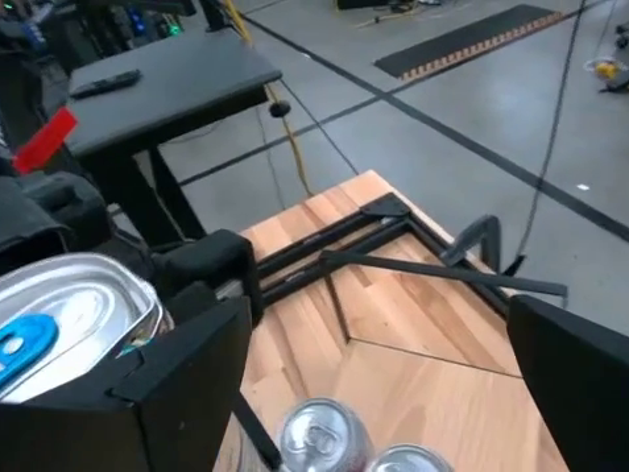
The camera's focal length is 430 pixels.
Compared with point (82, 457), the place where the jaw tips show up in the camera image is higher.
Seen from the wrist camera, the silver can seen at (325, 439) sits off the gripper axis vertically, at 6.4 in down.
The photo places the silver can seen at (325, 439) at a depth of 10.7 in.
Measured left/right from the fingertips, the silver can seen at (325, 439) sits 0.9 in left.
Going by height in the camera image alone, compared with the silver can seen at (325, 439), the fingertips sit higher.
